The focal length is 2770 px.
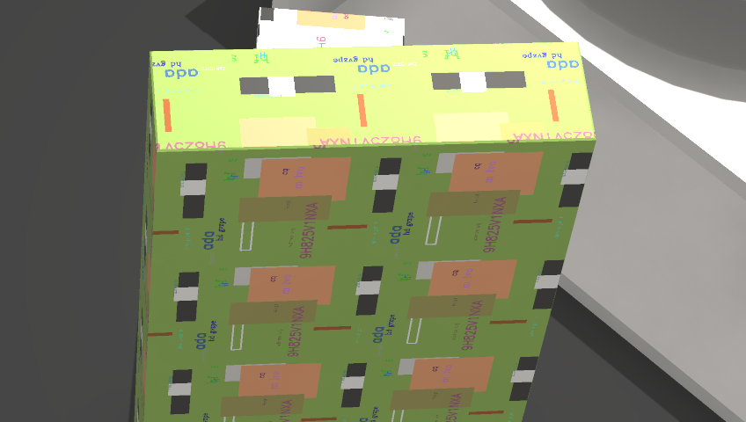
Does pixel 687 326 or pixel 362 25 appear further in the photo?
pixel 687 326

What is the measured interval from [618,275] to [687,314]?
42 millimetres

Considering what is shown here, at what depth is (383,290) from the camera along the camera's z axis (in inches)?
48.26

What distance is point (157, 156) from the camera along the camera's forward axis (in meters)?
1.126

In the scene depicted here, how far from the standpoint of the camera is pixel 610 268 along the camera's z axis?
4.817 ft

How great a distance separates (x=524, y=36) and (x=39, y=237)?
0.980ft

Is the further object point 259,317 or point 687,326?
point 687,326

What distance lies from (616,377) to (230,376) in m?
0.257

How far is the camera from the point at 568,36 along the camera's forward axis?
134.0 cm

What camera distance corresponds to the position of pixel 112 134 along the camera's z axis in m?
1.503

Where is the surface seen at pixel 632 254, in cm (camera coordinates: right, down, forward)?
(13.8, 2.3, 147.5)

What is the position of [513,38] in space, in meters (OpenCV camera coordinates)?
(0.079, -0.097, 1.552)

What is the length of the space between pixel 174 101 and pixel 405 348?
7.66 inches

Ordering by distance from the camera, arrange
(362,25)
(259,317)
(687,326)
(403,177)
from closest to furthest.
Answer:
(403,177), (259,317), (362,25), (687,326)

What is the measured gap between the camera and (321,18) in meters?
1.337

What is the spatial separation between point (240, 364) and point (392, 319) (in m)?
0.075

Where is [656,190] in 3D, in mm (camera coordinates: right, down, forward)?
(153, -11, 1501)

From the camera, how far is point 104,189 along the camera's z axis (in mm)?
1482

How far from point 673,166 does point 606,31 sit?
0.607 feet

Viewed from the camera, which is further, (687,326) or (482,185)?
(687,326)

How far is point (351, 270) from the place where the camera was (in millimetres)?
1210

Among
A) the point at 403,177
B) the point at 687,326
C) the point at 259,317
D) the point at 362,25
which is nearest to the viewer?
the point at 403,177

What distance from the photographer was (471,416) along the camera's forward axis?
4.347 ft
